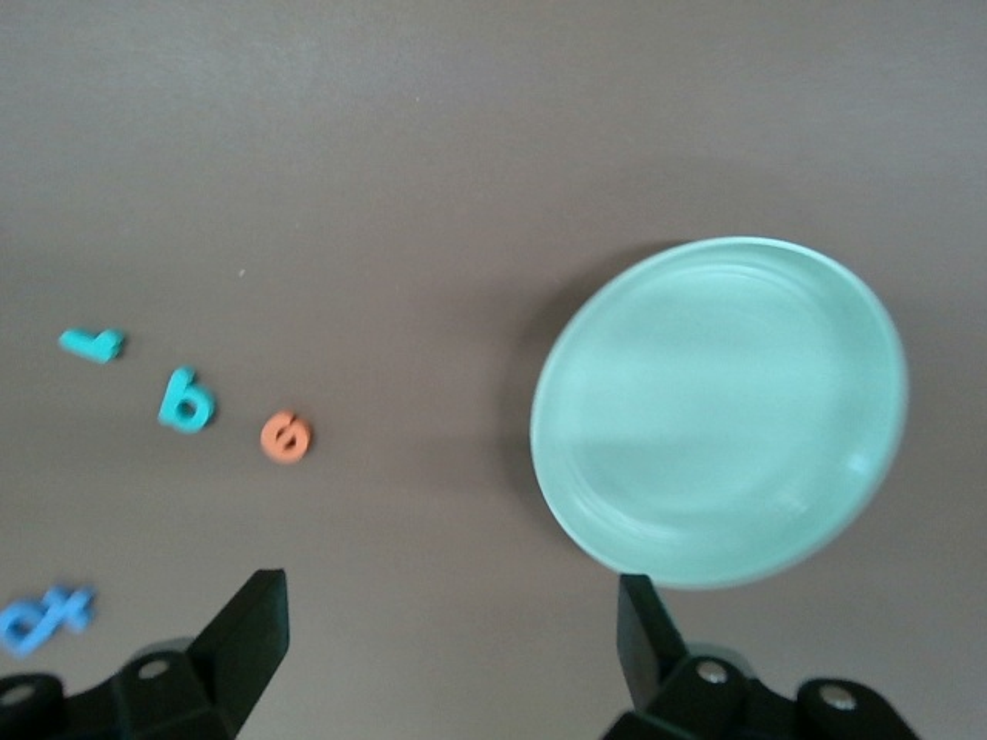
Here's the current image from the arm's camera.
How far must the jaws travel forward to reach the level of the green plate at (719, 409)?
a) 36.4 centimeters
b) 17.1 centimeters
b)
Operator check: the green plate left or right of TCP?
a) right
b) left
a)
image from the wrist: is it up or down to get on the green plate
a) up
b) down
a)
